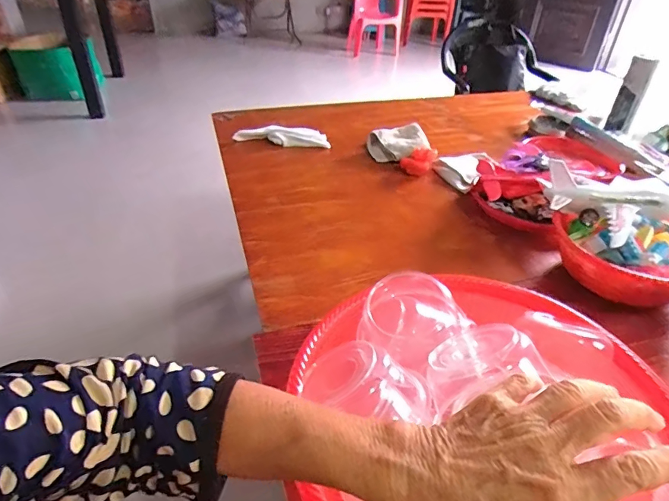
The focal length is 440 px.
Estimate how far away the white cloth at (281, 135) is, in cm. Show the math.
Endpoints: (233, 134), (330, 143)
Physical size: about 25.3 cm
Size in the image = sqrt((330 - 233)^2 + (143 - 134)^2) = 97 px
Depth = focal length * physical size / size in the image = 440 * 25.3 / 97 = 114.8 cm
